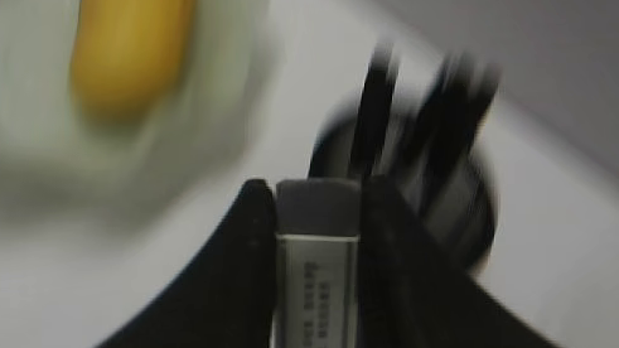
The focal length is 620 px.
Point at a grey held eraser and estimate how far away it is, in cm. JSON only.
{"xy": [315, 327], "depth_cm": 10.5}
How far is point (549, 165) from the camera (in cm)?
40.4
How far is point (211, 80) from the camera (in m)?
0.378
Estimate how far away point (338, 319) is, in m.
0.105
